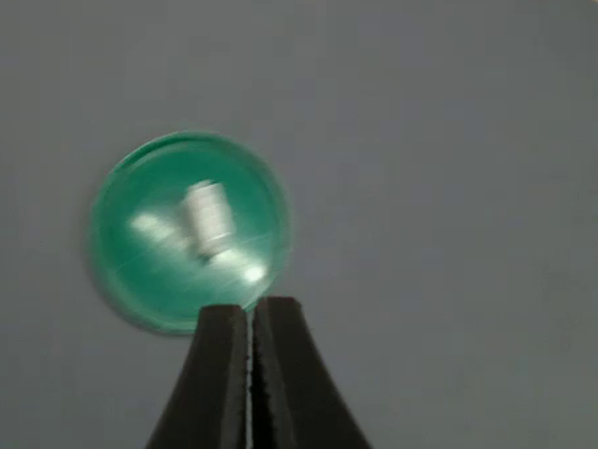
Considering the gripper fingers open to 3 cm, is the white terminal narrow enough to fit between them? Return JSON. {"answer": true}
Where the green lid seen at column 158, row 267 currently is, that's where the white terminal seen at column 211, row 215 should go; what's the move in the camera's left/right, up/down and forward/back directions? (Unit: centimeters) Count right and up and forward as positive. Return JSON. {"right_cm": -2.3, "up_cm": -2.2, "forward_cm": -1.2}
